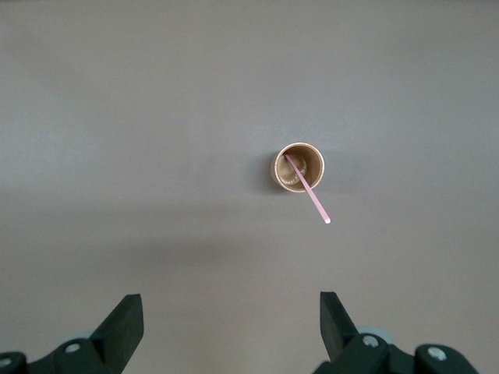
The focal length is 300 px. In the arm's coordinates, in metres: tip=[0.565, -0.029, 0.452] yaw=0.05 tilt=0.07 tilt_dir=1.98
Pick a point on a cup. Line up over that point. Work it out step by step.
Cup: at (306, 156)
Going straight down, the gripper lands at: (249, 205)
Error right in the image ≈ 0.108 m
Error up in the image ≈ 0.097 m
Image right, in the arm's axes = (cos(yaw), sin(yaw)) = (cos(0.05), sin(0.05)) = (0.999, 0.050)
Image up, in the arm's axes = (-sin(yaw), cos(yaw)) = (-0.050, 0.999)
Move = error right × image right + error up × image up = 0.108 × (0.999, 0.050) + 0.097 × (-0.050, 0.999) = (0.103, 0.102) m
Goal = tip + move = (0.565, -0.029) + (0.103, 0.102) = (0.668, 0.073) m
Distance to move = √(0.103² + 0.102²) = 0.145 m
Lined up to begin with (within 0.02 m)? 0.145 ≥ 0.02, so no
